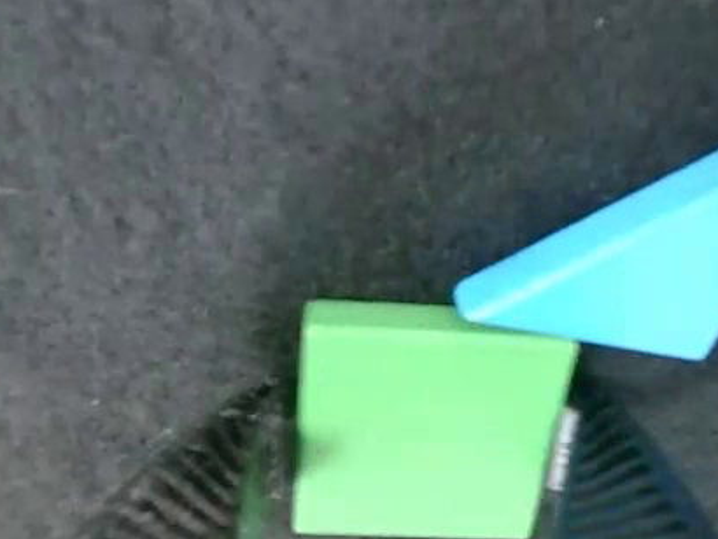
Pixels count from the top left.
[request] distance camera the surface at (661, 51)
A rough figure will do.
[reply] 97 mm.
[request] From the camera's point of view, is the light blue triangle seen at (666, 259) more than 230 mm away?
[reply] No.
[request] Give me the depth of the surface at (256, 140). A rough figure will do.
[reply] 106 mm.
